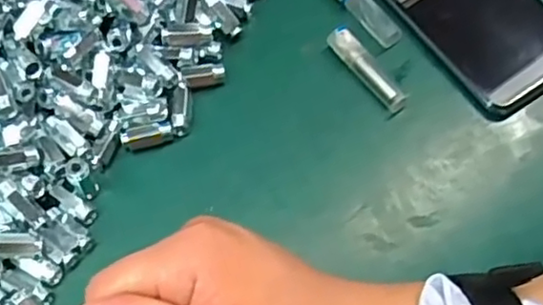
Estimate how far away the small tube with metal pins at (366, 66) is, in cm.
36.7
